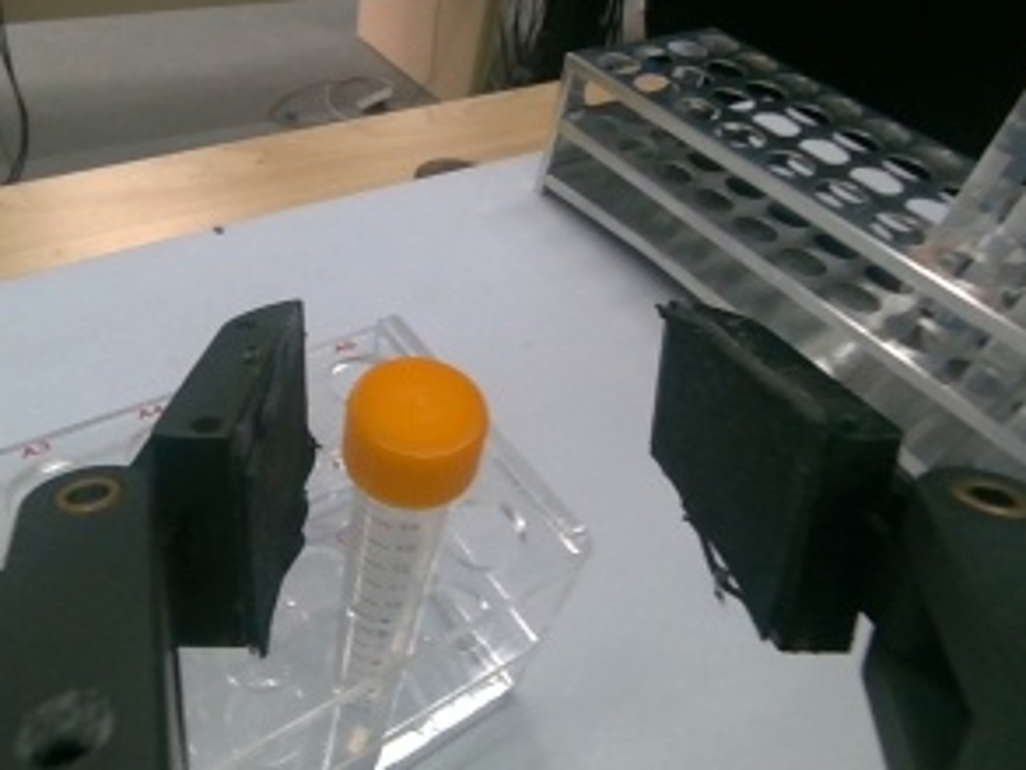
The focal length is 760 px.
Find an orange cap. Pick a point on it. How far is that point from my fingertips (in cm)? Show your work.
Where the fingertips would meet: at (473, 363), depth ≈ 11.2 cm
Orange cap: at (414, 407), depth ≈ 10.9 cm
Ahead = object depth − fingertip depth = 10.9 − 11.2 = -0.3 cm
Right of the fingertips ≈ -0.9 cm
Down from the fingertips ≈ 0.6 cm
Total distance = √(ahead² + right² + down²) = √((-0.3)² + (-0.9)² + 0.6²) = 1.1 cm
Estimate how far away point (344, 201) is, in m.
0.364
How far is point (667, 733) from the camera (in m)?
0.201
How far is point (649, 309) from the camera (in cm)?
33.4
